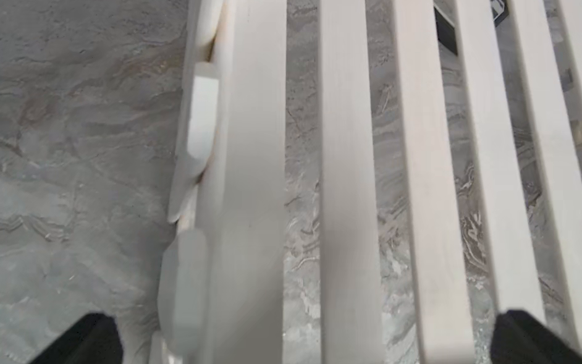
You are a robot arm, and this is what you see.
What's the as-the-crow-flies distance from the spot at 502,190 to the spot at 139,236 in m? Just the number.
Answer: 0.184
Can you tell me which is farther away, the spot at 502,190 or the spot at 147,52?
Answer: spot at 147,52
What's the depth to the spot at 439,186 in m? Just the number.
Answer: 0.138
distance from the spot at 161,89 to the spot at 439,186 in m? Just the number.
Answer: 0.181
From the camera, how far is the spot at 139,236 in m? Just the number.
Answer: 0.240
Distance between the spot at 147,52 and the spot at 144,233 please
(Unit: m) Just the number.
Answer: 0.102
